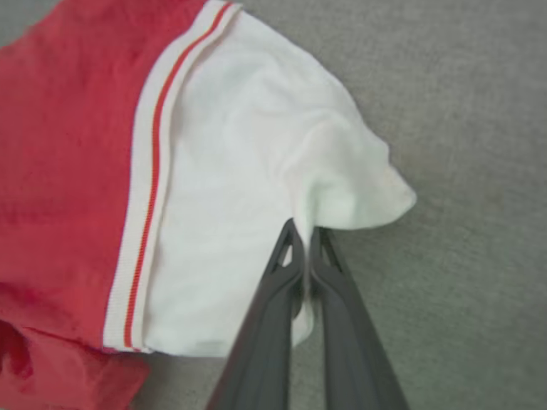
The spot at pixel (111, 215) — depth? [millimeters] 146 mm
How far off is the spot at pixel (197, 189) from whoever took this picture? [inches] 5.5 in
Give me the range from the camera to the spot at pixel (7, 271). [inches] 5.7 in
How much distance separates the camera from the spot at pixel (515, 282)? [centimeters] 10.9 cm
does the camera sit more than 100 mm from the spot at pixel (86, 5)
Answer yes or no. yes
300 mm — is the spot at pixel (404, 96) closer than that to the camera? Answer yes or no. yes
